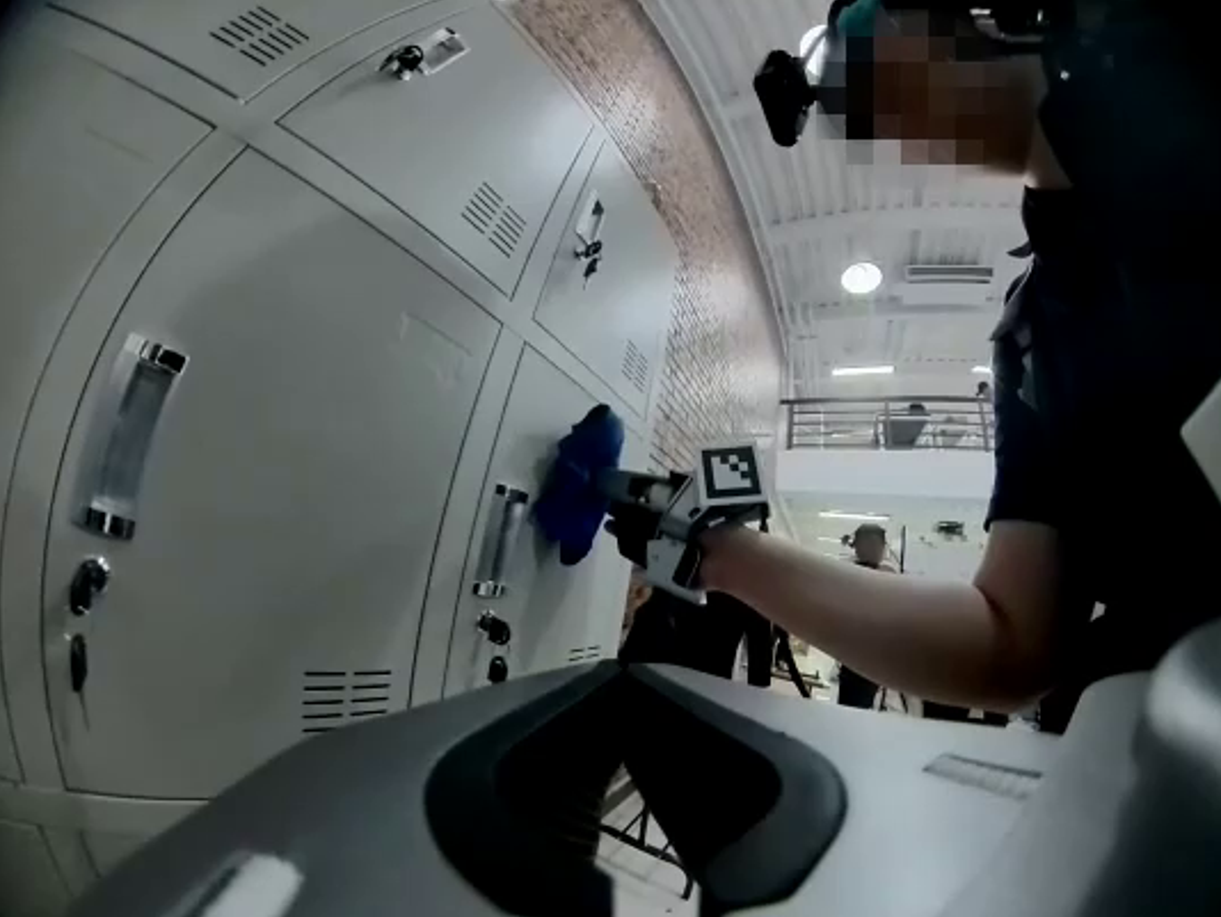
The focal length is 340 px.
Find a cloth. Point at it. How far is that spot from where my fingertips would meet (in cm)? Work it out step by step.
Where the fingertips would meet: at (643, 657), depth ≈ 11.0 cm
Cloth: at (575, 481), depth ≈ 36.8 cm
Forward = object depth − fingertip depth = 36.8 − 11.0 = 25.8 cm
Right of the fingertips ≈ -5.6 cm
Down from the fingertips ≈ -7.2 cm
Total distance = √(forward² + right² + down²) = √(25.8² + (-5.6)² + (-7.2)²) = 27.4 cm
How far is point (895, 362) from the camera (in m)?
4.67
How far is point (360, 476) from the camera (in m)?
0.21
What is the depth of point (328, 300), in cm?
17.3
